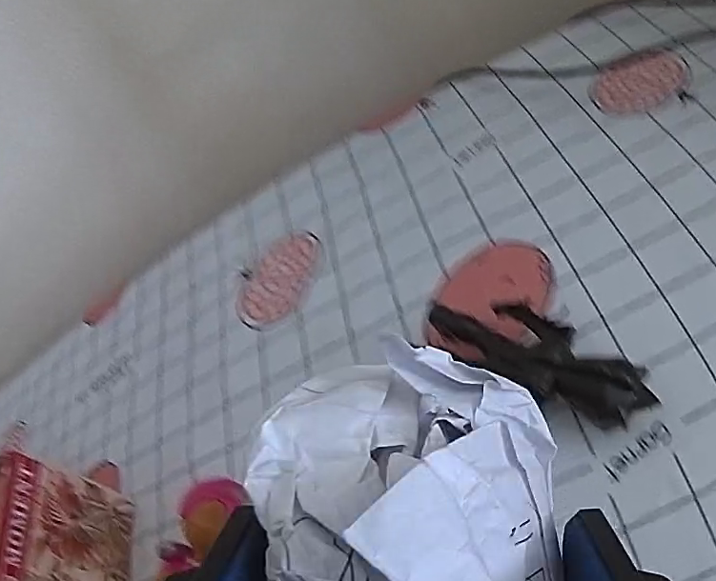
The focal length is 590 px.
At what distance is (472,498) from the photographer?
0.306ft

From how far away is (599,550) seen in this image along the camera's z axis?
0.087 meters

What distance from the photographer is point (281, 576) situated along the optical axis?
0.094 meters

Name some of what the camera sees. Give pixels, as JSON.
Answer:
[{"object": "crumpled white paper ball", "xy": [402, 472]}, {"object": "black hair clip", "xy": [555, 358]}]

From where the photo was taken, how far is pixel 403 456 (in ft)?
0.338

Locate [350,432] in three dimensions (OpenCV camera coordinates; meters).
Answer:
(-0.002, 0.027, 0.110)

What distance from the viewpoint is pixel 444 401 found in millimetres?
110

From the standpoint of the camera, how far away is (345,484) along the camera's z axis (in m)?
0.102

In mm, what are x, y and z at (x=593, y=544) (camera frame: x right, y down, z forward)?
(41, 44, 89)

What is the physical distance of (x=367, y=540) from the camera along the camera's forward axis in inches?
3.37

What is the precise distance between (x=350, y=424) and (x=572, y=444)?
200 millimetres

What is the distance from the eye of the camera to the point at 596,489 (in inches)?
9.92
